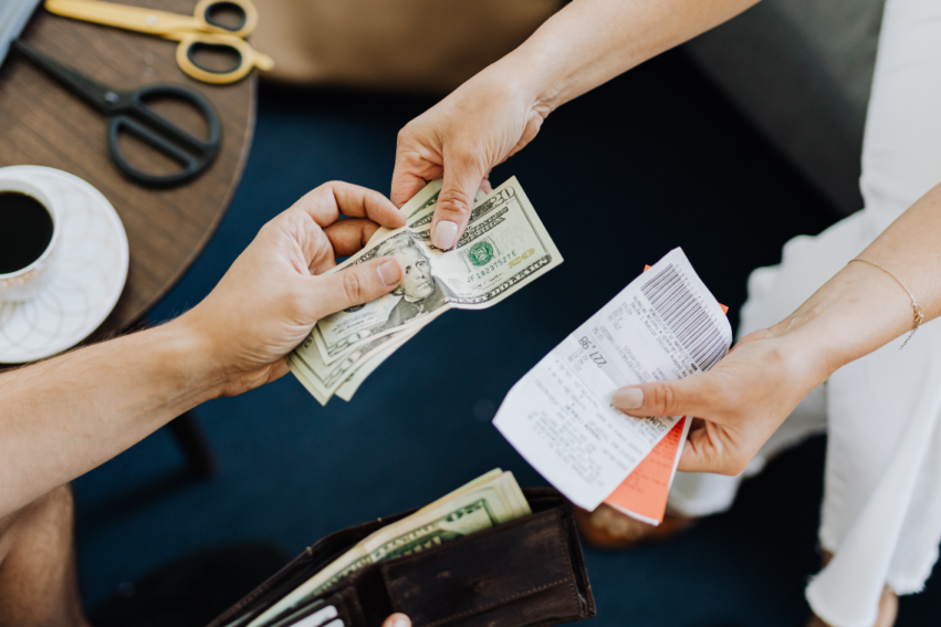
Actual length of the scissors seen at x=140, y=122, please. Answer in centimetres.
Maybe 17.1 cm.
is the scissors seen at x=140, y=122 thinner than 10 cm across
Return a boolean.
true
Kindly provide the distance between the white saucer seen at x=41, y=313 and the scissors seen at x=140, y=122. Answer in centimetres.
15.9 cm
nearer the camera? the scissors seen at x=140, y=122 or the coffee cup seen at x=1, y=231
The coffee cup is in front.
